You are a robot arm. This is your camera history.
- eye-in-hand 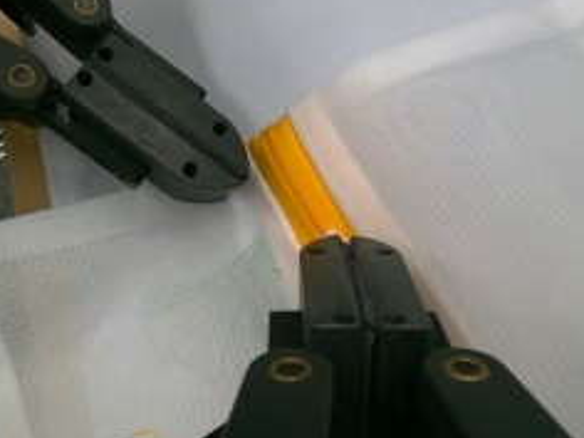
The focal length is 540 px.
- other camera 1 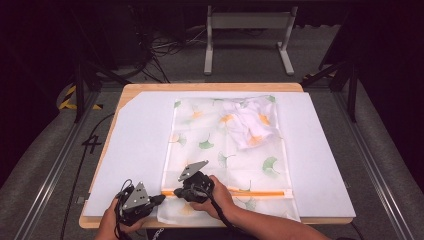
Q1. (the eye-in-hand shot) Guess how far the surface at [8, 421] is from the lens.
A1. 11.7 centimetres

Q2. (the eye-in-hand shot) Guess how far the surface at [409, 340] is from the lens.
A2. 6.9 centimetres

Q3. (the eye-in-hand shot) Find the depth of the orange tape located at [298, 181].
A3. 12.4 centimetres

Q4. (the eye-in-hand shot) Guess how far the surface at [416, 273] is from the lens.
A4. 11.0 centimetres

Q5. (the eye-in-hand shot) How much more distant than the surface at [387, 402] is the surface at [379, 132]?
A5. 5.4 centimetres

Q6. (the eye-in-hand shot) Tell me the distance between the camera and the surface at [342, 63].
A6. 15.0 centimetres

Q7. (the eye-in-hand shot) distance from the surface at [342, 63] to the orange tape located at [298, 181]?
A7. 4.5 centimetres

